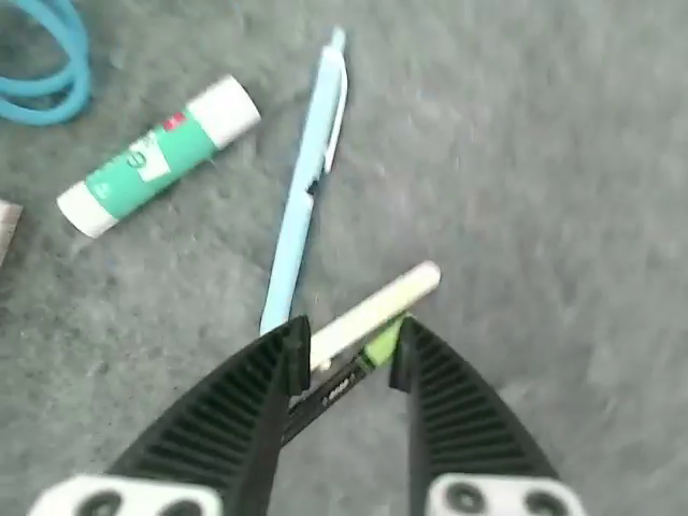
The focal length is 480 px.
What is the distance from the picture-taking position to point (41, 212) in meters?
0.193

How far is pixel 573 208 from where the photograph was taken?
233 mm

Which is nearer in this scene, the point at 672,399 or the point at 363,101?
the point at 363,101

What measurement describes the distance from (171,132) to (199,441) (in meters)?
0.135

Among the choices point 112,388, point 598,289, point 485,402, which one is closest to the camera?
point 485,402

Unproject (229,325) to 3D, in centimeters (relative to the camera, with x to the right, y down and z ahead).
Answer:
(-5.3, 2.8, 20.6)

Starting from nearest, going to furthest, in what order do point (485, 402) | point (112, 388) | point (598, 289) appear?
point (485, 402) < point (112, 388) < point (598, 289)

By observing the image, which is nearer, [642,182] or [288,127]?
[288,127]

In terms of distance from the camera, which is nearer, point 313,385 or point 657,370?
point 313,385

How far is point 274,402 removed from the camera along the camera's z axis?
4.09 inches

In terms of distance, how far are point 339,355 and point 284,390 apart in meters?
0.101

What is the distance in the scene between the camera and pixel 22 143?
0.627 feet

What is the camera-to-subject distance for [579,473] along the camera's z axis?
233mm

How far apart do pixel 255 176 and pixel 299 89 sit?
0.138 ft

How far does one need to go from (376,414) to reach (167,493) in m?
0.153

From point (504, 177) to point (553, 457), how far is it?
134mm

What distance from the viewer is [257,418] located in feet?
0.311

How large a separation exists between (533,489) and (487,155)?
0.573 ft

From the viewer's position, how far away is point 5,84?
182 mm

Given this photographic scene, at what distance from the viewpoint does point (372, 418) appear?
0.216 meters

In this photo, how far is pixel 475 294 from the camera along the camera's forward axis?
224 millimetres

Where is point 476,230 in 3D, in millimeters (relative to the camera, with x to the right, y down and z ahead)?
(57, -13, 224)

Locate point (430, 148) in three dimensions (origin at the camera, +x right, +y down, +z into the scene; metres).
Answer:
(0.035, -0.050, 0.220)
